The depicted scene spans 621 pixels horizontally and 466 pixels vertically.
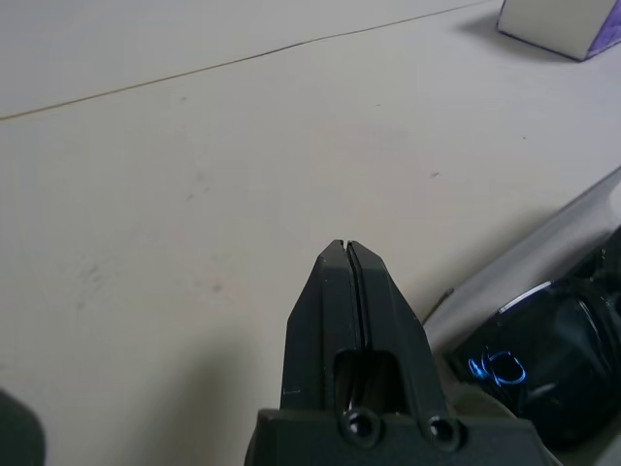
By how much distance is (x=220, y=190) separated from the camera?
0.213 meters

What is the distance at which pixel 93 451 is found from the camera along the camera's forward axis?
13.1cm

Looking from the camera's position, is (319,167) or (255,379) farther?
(319,167)

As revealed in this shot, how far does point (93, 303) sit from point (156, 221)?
0.165ft

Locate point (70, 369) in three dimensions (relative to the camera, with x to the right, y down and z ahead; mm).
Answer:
(-94, 52, 150)

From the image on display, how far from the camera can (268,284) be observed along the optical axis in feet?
0.565

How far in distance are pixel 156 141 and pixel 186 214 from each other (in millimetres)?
73

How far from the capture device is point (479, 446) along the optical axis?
0.060 m

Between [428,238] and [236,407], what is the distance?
0.373ft

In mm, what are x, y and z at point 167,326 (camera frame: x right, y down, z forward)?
(-60, 38, 161)

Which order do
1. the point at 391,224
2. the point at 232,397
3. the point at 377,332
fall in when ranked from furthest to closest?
the point at 391,224
the point at 232,397
the point at 377,332

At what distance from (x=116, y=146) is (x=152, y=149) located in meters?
0.025

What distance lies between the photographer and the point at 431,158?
0.741 feet

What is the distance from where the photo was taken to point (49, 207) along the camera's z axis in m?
0.210

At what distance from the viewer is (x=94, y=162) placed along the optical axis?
0.233 meters

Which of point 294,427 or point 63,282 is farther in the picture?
point 63,282

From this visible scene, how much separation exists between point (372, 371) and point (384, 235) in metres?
0.111

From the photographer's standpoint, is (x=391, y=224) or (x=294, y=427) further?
(x=391, y=224)

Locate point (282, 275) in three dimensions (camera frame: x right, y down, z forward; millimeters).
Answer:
(-13, 18, 175)

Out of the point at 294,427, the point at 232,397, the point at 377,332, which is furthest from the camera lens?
the point at 232,397

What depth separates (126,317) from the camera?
164 mm

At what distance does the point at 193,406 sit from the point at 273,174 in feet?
0.421

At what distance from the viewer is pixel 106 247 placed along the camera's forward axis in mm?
190
